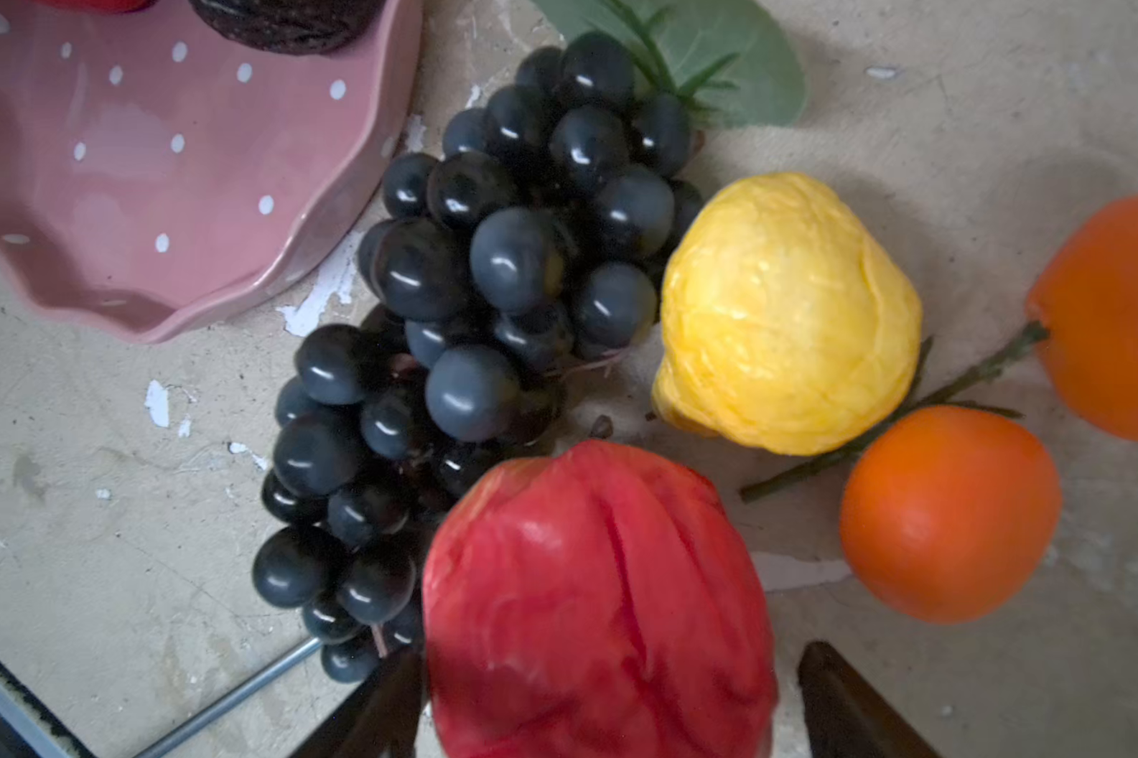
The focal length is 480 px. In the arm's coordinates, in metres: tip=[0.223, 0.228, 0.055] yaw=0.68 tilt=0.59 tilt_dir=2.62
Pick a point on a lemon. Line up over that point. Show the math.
Lemon: at (792, 313)
Where the gripper would land: (608, 676)
Offset right in the picture ~ 0.035 m
Offset up in the picture ~ 0.063 m
Picture right, in the arm's axes = (cos(yaw), sin(yaw)) = (cos(0.68), sin(0.68)) = (0.778, 0.629)
Picture up, in the arm's axes = (-sin(yaw), cos(yaw)) = (-0.629, 0.778)
Move = offset right * picture right + offset up * picture up = 0.035 * (0.778, 0.629) + 0.063 * (-0.629, 0.778) = (-0.012, 0.071) m
Target = tip + move = (0.223, 0.228) + (-0.012, 0.071) = (0.211, 0.299) m
Length of the move = sqrt((-0.012)**2 + 0.071**2) = 0.072 m
Lined up already (within 0.02 m)? 0.072 >= 0.02, so no
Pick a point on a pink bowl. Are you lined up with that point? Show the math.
Pink bowl: at (170, 163)
Where the gripper would land: (608, 676)
Offset right in the picture ~ -0.168 m
Offset up in the picture ~ 0.134 m
Picture right, in the arm's axes = (cos(yaw), sin(yaw)) = (cos(0.68), sin(0.68)) = (0.778, 0.629)
Picture up, in the arm's axes = (-sin(yaw), cos(yaw)) = (-0.629, 0.778)
Move = offset right * picture right + offset up * picture up = -0.168 * (0.778, 0.629) + 0.134 * (-0.629, 0.778) = (-0.215, -0.001) m
Target = tip + move = (0.223, 0.228) + (-0.215, -0.001) = (0.008, 0.227) m
Length of the move = sqrt((-0.215)**2 + (-0.001)**2) = 0.215 m
Lined up (within 0.02 m)? 0.215 >= 0.02, so no
